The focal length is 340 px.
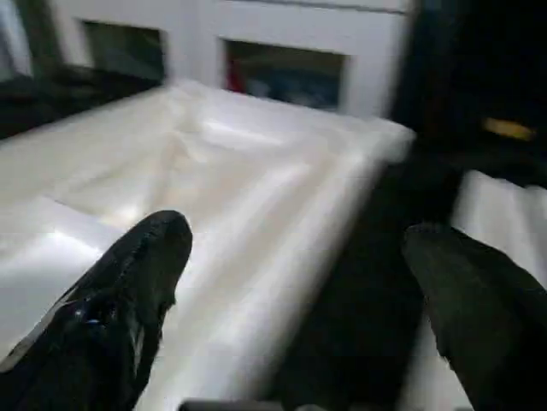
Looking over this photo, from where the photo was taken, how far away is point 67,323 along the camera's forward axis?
6.0cm

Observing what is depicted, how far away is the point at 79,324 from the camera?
0.06 metres

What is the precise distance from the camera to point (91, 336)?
0.06m

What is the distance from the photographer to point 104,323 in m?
0.07

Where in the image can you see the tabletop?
(213, 187)

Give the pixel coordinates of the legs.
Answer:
[496, 214]

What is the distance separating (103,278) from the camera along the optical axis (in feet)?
0.23

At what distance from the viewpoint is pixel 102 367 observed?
2.52 inches

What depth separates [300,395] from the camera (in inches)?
8.46
